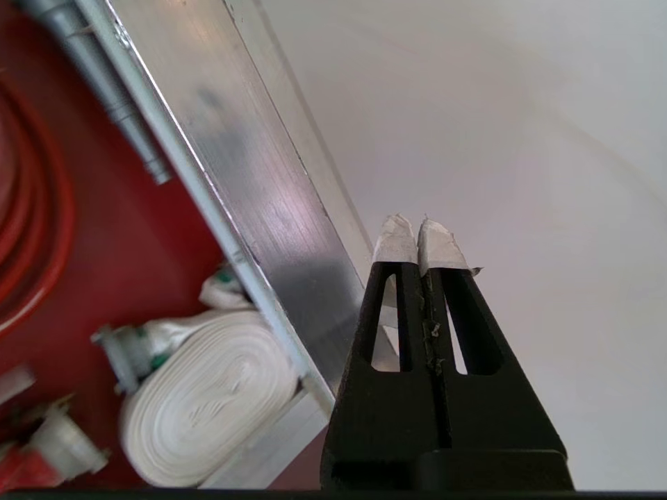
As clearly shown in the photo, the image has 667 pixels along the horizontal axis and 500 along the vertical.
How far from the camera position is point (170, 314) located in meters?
0.772

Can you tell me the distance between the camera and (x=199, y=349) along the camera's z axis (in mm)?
697

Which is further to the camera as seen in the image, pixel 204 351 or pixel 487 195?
pixel 204 351

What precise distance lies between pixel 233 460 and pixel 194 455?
0.185ft

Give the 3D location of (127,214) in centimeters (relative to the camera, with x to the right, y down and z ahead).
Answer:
(-31.5, -5.4, 73.1)

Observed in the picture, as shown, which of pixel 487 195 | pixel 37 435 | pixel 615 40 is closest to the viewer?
pixel 615 40

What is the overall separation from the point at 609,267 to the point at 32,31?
74.9 cm

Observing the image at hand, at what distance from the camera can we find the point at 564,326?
39.1 cm

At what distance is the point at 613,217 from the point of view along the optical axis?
0.317 meters

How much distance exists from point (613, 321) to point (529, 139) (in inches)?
6.69

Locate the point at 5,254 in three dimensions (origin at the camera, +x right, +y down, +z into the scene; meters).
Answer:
(-0.382, 0.005, 0.566)

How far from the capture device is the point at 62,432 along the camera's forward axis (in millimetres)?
604

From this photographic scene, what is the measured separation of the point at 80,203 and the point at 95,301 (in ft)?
0.482

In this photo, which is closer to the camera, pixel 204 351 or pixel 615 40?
pixel 615 40

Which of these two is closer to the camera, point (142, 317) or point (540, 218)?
point (540, 218)

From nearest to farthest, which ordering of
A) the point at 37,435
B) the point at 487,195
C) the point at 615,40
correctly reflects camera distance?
the point at 615,40, the point at 487,195, the point at 37,435

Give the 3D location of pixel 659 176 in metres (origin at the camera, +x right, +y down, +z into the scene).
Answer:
(0.219, -0.049, 0.282)

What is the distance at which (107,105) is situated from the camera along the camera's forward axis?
2.121ft

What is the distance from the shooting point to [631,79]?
268mm

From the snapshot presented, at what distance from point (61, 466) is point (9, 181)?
358 millimetres

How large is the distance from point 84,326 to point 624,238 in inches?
28.07

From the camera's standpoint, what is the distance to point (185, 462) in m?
0.671

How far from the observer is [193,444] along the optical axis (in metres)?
0.682
